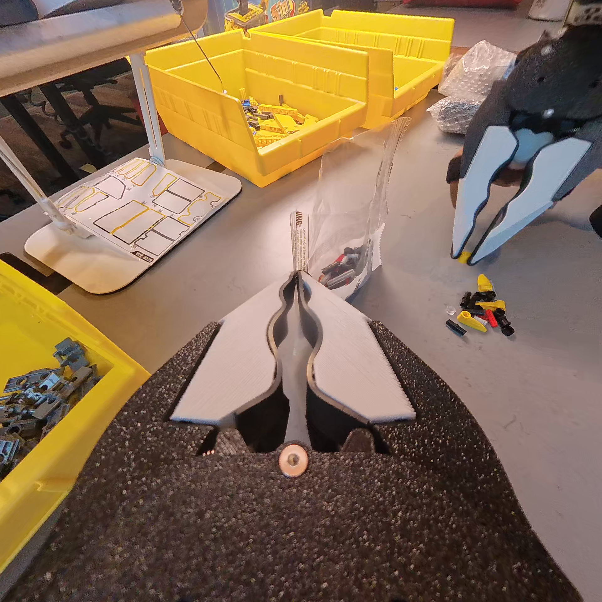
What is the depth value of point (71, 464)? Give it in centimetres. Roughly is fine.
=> approximately 13 cm
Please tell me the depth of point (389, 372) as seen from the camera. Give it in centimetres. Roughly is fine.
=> approximately 8 cm
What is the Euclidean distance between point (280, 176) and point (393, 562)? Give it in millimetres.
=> approximately 378 mm
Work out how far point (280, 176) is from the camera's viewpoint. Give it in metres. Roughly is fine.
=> approximately 0.35 m
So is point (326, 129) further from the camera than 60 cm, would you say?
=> no
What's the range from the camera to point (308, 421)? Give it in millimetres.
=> approximately 173 mm
